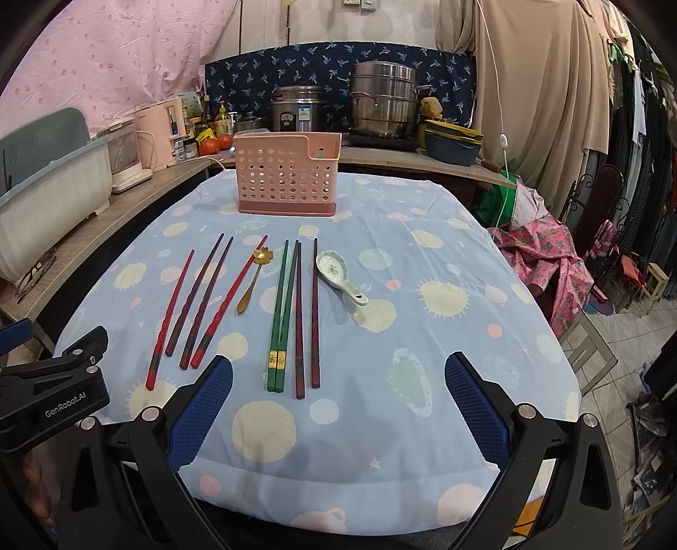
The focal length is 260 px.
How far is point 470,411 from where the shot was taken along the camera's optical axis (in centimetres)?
8.5

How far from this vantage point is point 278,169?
409 millimetres

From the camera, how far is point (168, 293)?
0.287 meters

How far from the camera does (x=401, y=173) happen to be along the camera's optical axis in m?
0.824

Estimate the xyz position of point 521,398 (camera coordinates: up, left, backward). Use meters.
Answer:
(-0.115, -0.182, -0.198)

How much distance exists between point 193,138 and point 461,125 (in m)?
1.237

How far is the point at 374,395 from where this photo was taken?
0.210 metres

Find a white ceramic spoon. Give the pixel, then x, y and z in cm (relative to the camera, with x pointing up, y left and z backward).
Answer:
(340, 275), at (1.1, -0.1, -32.8)

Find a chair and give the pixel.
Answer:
(593, 236)

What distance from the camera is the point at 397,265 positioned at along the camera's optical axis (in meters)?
0.351

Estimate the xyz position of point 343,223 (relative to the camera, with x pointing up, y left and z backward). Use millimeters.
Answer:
(103, -6, -437)

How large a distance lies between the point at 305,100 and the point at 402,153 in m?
0.463

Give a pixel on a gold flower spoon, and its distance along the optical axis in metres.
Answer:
(253, 279), 0.320 metres

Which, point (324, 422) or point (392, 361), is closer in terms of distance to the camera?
point (324, 422)

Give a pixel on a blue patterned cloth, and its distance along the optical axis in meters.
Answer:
[423, 338], 0.259 meters

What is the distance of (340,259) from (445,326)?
0.528ft

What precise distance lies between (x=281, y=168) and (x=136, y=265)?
0.964 ft

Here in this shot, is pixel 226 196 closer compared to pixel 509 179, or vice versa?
pixel 226 196

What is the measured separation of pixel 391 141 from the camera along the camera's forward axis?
89.9cm

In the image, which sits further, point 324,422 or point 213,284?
point 213,284

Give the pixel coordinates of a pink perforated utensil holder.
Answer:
(287, 174)

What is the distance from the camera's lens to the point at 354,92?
2.690 ft
